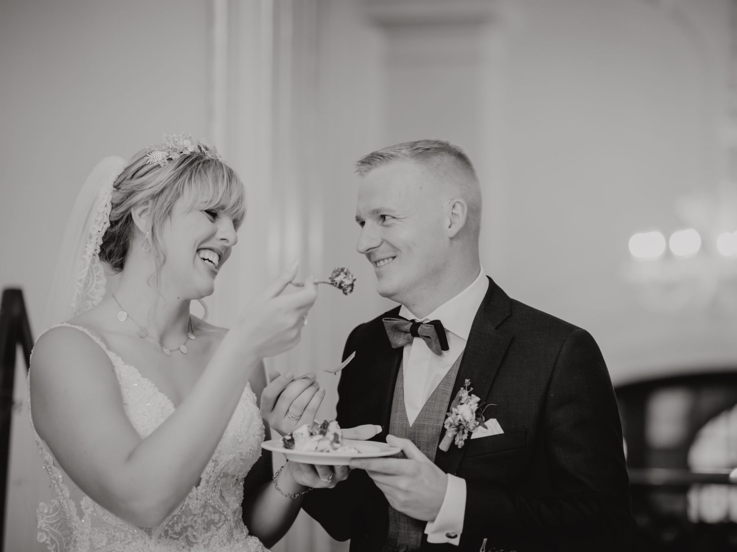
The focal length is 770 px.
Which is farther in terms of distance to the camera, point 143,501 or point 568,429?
point 568,429

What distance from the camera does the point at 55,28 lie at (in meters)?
3.70

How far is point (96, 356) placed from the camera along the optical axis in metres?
2.24

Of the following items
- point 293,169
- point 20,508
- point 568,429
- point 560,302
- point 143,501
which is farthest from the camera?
point 560,302

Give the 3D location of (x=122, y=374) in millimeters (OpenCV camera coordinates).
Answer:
(-737, 294, 2303)

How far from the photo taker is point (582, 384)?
2.46 meters

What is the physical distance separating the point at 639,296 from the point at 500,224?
1246 millimetres

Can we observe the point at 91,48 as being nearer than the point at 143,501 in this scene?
No

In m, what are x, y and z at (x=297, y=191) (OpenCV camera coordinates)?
(-0.46, -0.55, 4.95)

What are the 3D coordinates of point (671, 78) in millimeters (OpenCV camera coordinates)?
(2401, -1568, 6044)

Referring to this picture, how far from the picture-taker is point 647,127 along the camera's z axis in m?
6.02

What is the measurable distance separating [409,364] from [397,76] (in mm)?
3908

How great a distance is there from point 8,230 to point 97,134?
24.2 inches

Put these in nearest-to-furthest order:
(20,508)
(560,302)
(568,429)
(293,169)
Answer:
(568,429) < (20,508) < (293,169) < (560,302)

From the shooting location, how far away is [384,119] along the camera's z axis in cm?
608

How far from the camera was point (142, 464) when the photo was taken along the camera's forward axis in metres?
1.97

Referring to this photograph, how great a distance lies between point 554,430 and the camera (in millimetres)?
2427

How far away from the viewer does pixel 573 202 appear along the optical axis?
19.7 feet

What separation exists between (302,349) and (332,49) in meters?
2.56

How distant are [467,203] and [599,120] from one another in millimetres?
3599

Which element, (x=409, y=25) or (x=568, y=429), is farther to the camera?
(x=409, y=25)

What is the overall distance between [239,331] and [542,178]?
173 inches

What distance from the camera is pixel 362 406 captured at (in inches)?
108
